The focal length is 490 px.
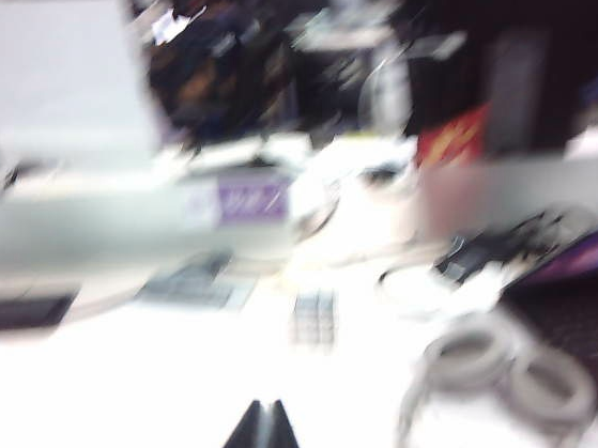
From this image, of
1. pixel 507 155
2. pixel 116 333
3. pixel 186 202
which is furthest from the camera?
pixel 507 155

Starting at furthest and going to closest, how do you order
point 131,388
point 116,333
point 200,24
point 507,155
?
point 200,24, point 507,155, point 116,333, point 131,388

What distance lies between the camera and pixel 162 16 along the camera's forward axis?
11.340 ft

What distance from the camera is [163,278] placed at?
2.523ft

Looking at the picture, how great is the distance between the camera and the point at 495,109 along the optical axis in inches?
33.19

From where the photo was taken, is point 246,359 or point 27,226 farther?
point 27,226

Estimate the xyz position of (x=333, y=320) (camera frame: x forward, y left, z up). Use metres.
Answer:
(0.623, -0.044, -0.123)

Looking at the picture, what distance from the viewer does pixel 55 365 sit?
657 millimetres

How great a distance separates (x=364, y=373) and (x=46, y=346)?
0.442m

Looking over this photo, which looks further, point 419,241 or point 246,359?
point 419,241

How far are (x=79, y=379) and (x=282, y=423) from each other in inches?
24.84

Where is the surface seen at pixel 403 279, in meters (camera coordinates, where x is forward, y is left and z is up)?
(0.786, -0.170, -0.090)

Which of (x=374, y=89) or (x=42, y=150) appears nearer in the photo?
(x=42, y=150)

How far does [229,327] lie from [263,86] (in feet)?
9.557

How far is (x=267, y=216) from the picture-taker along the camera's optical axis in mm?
810

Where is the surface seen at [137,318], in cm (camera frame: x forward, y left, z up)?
(74.0, 24.2, -14.1)

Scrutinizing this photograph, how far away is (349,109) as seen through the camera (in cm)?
367.6

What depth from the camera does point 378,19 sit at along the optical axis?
3.640 metres

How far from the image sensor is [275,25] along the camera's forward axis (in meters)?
3.513

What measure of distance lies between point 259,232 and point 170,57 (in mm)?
2747

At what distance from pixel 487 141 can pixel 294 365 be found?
54.0 cm

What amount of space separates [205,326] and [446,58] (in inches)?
24.36

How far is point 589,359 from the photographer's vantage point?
548 mm
